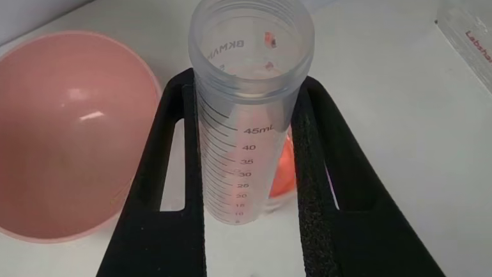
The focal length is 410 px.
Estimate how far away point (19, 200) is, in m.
0.30
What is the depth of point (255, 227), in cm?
32.4
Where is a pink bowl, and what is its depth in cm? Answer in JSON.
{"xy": [62, 100], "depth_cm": 35.0}
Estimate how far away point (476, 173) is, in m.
0.32
